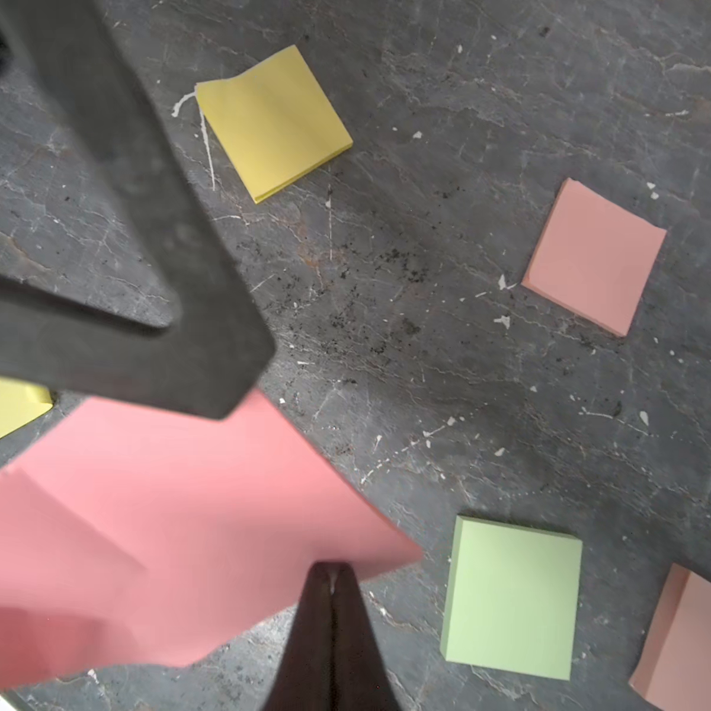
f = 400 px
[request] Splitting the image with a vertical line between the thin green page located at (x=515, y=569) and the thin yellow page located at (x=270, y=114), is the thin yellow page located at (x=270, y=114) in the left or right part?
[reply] left
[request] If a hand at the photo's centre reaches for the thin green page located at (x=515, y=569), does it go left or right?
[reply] right
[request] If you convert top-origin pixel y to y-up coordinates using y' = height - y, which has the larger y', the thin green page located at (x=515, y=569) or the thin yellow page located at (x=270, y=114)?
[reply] the thin yellow page
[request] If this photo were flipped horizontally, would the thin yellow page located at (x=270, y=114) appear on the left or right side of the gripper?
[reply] right
